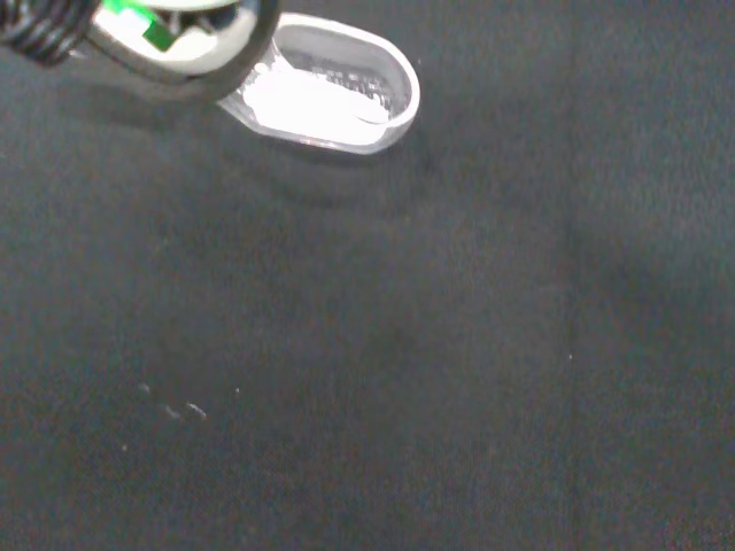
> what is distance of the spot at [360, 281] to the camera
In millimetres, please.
197 millimetres
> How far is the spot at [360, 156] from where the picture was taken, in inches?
8.5 inches
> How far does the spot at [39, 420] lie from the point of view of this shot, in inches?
6.8 inches
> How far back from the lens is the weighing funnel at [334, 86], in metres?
0.214 metres
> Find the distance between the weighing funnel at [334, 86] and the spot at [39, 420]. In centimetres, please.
12.4 centimetres
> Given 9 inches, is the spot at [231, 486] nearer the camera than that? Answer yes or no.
yes
